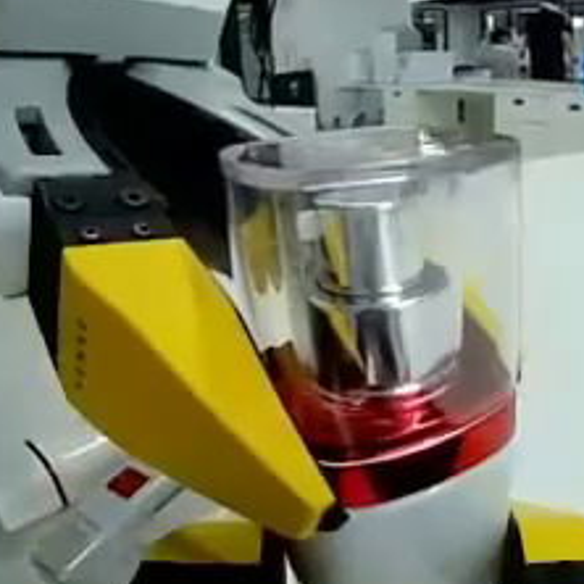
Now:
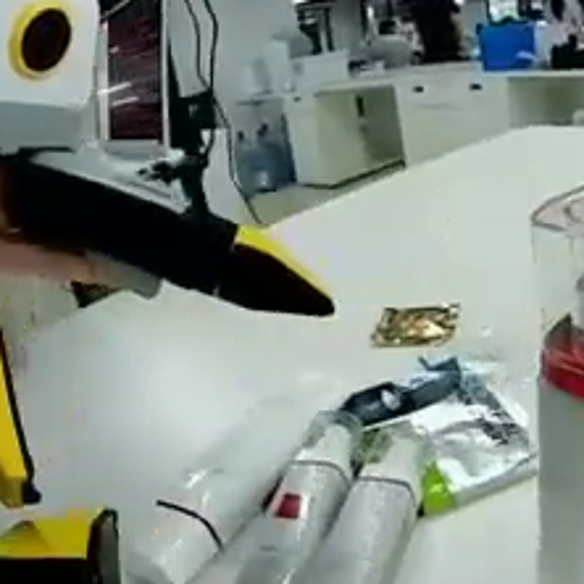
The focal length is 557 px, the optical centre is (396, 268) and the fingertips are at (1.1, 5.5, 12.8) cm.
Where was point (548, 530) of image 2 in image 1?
out of view
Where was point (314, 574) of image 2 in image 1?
[110, 561]
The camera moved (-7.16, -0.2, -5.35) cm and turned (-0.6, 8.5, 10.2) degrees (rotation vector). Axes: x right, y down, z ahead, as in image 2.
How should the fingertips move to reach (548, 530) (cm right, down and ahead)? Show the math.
Match in image 1: out of view, so can't triangulate
Depth by eye ≈ 17.1 cm
Right of the camera ≈ 5.2 cm
Down from the camera ≈ 9.0 cm
From the fingertips = (right, down, depth) − fingertips = (5.2, 9.0, 17.1) − (1.1, 5.5, 12.8) = (4.1, 3.5, 4.3) cm
Would closing now pinch that exact spot? no
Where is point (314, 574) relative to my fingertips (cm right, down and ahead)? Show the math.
Match in image 1: (110, 561)
Lens distortion: too large to triangulate
Depth by eye ≈ 19.9 cm
Right of the camera ≈ -3.3 cm
Down from the camera ≈ 12.4 cm
From the fingertips = (right, down, depth) − fingertips = (-3.3, 12.4, 19.9) − (1.1, 5.5, 12.8) = (-4.4, 6.9, 7.1) cm
Would closing now pinch that exact spot? no
